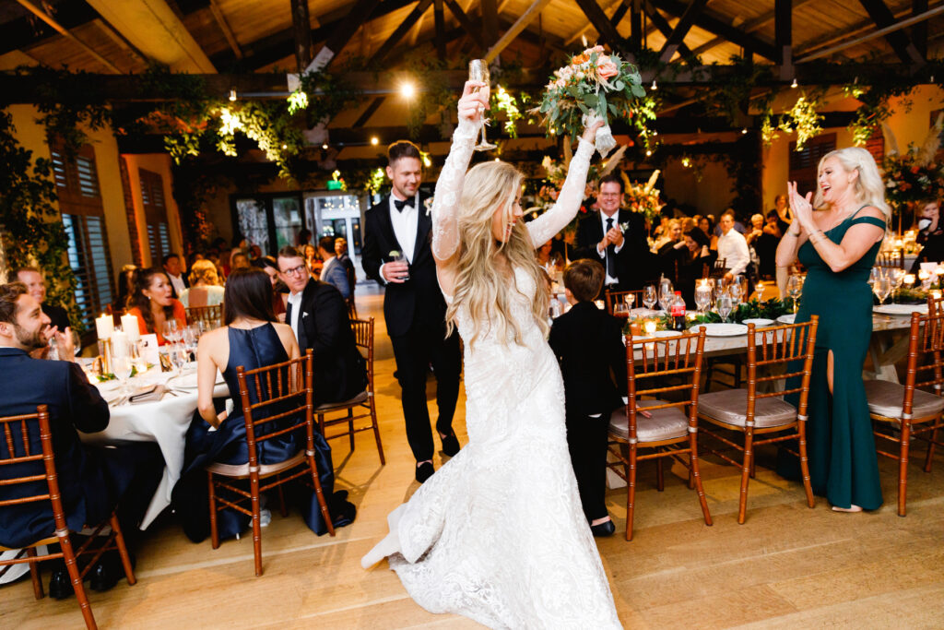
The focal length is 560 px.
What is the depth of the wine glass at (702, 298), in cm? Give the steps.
Endpoints: (702, 280), (702, 313)
Physical span ≈ 20.3 cm
Span in pixels = 313 − 280 = 33 px
Distance from the camera = focal length × physical span / span in pixels = 560 × 20.3 / 33 = 344.5 cm
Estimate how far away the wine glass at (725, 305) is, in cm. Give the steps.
Endpoints: (723, 293), (725, 322)
Physical span ≈ 17.4 cm
Span in pixels = √((725 − 723)² + (322 − 293)²) = 29 px
Distance from the camera = focal length × physical span / span in pixels = 560 × 17.4 / 29 = 336.0 cm
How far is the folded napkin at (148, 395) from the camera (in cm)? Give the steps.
Endpoints: (130, 403), (166, 388)
Physical span ≈ 19.3 cm
Span in pixels = √((166 − 130)² + (403 − 388)²) = 39 px
Distance from the camera = focal length × physical span / span in pixels = 560 × 19.3 / 39 = 277.1 cm
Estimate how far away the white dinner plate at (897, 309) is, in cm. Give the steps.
Endpoints: (873, 309), (928, 309)
Physical span ≈ 34.9 cm
Span in pixels = 928 − 873 = 55 px
Distance from the camera = focal length × physical span / span in pixels = 560 × 34.9 / 55 = 355.3 cm
